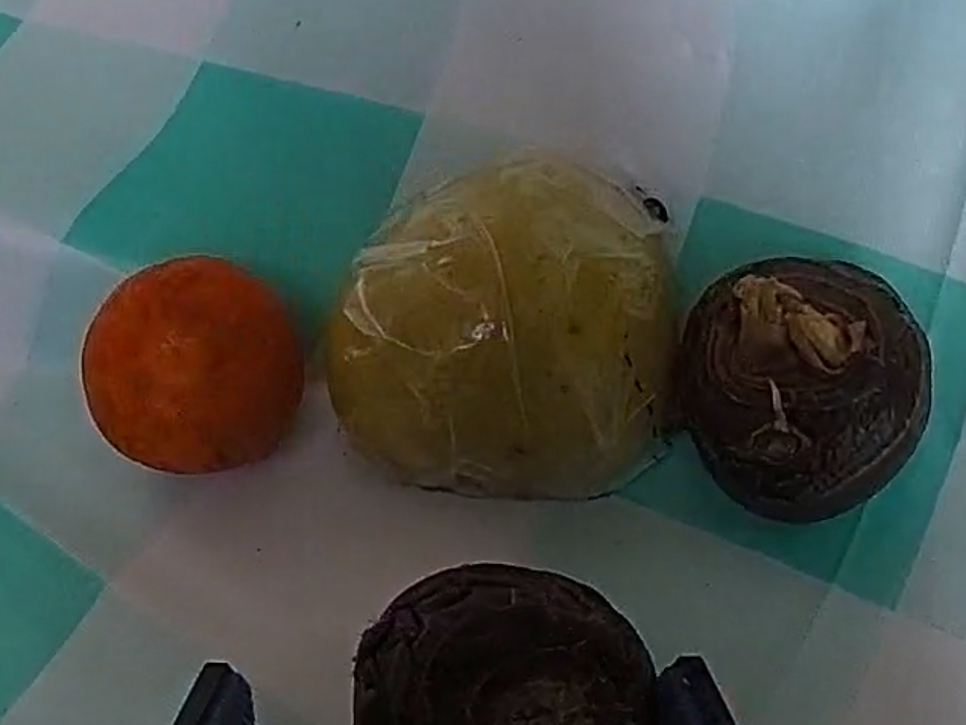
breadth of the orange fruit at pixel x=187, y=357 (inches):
1.5
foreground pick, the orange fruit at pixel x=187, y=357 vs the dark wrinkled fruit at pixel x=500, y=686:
dark wrinkled fruit
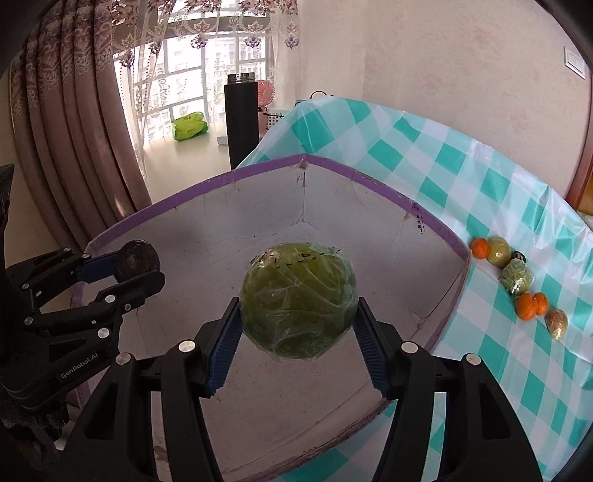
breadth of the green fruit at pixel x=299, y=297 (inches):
2.1
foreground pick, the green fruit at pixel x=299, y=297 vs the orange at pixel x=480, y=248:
green fruit
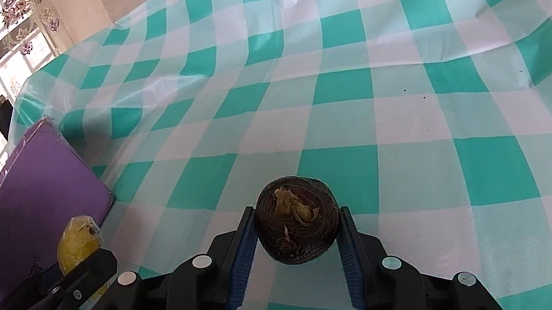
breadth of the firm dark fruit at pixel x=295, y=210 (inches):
1.5
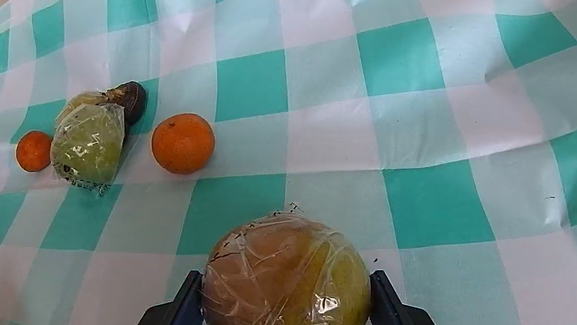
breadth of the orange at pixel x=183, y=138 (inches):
1.6
